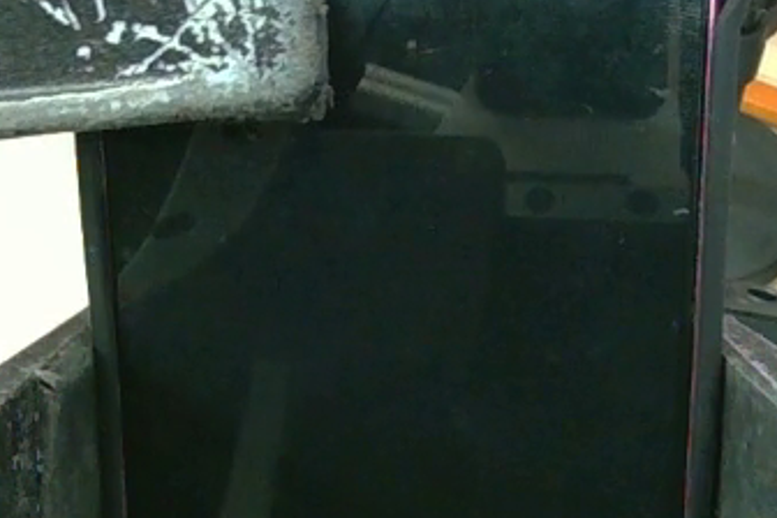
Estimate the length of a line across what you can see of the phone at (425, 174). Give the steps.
True span ≈ 7.1 cm
Opposite edges: (81, 171), (717, 178)
Apparent span = √((717 - 81)² + (178 - 171)²) = 636 px
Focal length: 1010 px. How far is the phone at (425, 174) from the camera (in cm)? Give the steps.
Depth = focal length · true span / apparent span = 1010 · 7.1 / 636 = 11.3 cm
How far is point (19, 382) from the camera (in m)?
0.105
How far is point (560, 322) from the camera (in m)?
0.113
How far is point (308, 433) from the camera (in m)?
0.117
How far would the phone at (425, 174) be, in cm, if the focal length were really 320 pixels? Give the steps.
Depth = focal length · true span / apparent span = 320 · 7.1 / 636 = 3.6 cm
